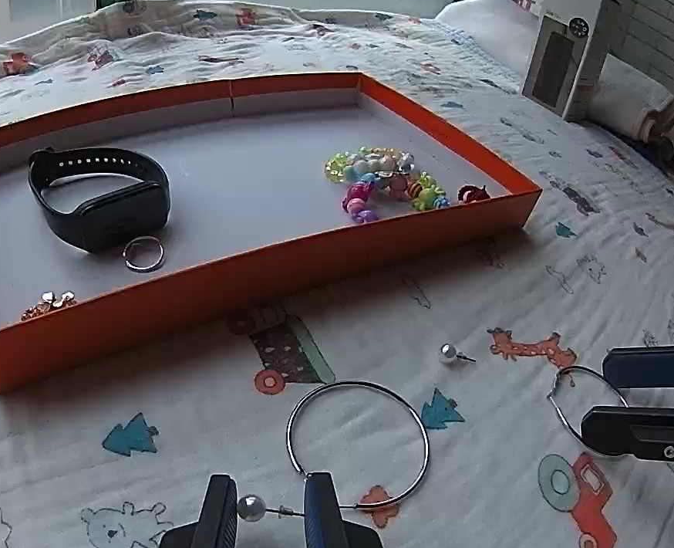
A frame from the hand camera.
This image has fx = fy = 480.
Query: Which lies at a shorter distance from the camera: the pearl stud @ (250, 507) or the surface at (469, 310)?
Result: The nearer one is the pearl stud @ (250, 507).
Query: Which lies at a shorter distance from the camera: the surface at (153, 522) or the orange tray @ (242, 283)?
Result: The nearer one is the surface at (153, 522).
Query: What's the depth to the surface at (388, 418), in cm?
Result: It's 16.3 cm away.
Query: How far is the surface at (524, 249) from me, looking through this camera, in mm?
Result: The depth is 269 mm.
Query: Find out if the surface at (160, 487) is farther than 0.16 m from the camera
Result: Nope
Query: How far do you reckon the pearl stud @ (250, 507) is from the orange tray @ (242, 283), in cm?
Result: Looks like 8.5 cm.
